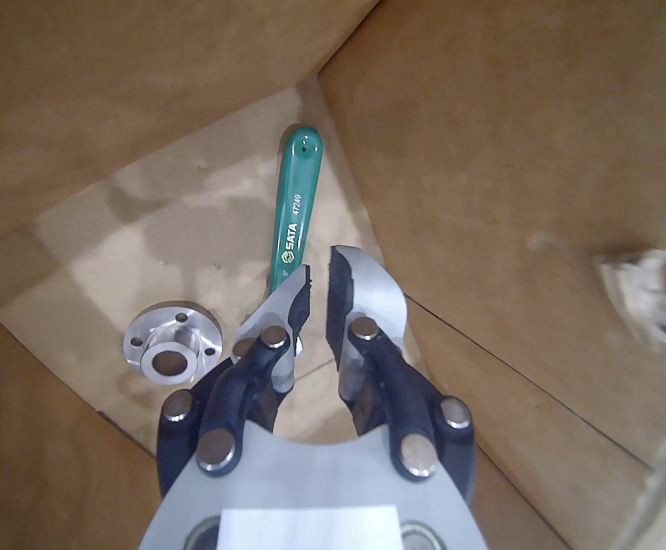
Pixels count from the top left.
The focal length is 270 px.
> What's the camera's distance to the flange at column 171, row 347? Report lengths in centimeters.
17.2 cm
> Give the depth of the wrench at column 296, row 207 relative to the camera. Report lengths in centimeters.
17.9 cm
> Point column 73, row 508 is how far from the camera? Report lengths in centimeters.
14.3 cm
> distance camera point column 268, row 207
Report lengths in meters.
0.188 m
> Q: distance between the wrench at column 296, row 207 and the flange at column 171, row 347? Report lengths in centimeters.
12.4 cm
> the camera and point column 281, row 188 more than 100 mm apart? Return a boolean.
True
